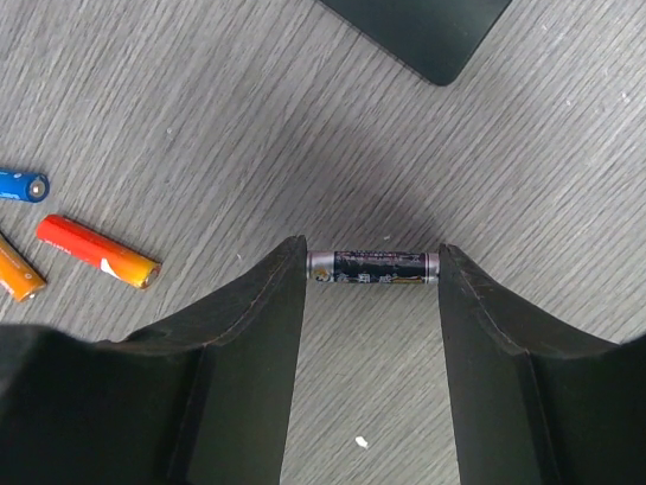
how long the orange battery @ x=62, y=233 is (millimetres)? 44 millimetres
Report the depth value at the small dark battery @ x=327, y=266. Give it in millimetres. 153 millimetres
the orange battery @ x=62, y=233 how wide
Give it in millimetres. 10 millimetres
Range to the blue battery @ x=30, y=187 (millimetres)? 160 millimetres
how far is the small dark battery @ x=327, y=266 from the blue battery @ x=30, y=187 in real life
Give it in millimetres. 108 millimetres
How far back from the lens is the orange battery @ x=62, y=233 (millimetres)? 161 millimetres
